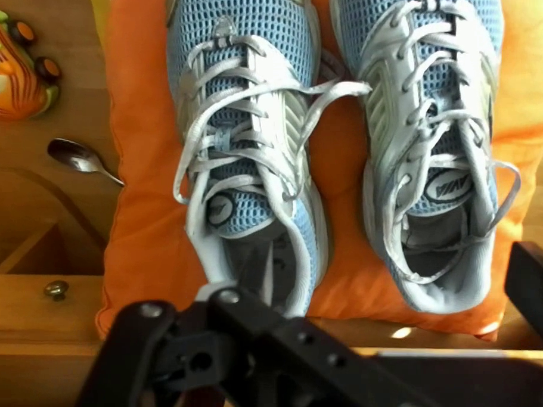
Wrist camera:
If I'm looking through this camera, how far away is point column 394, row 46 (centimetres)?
Point column 394, row 46 lies at roughly 22.8 centimetres from the camera.
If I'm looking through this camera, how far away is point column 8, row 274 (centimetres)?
Point column 8, row 274 lies at roughly 52.0 centimetres from the camera.
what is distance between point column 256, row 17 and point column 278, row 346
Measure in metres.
Between point column 256, row 17 and point column 278, row 346, the distance is 0.207 metres.
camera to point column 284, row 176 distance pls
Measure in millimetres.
The depth of point column 284, row 176 is 235 millimetres.
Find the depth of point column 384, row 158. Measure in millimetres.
The estimated depth of point column 384, row 158 from the camera is 240 millimetres.
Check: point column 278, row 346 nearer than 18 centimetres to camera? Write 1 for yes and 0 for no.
1
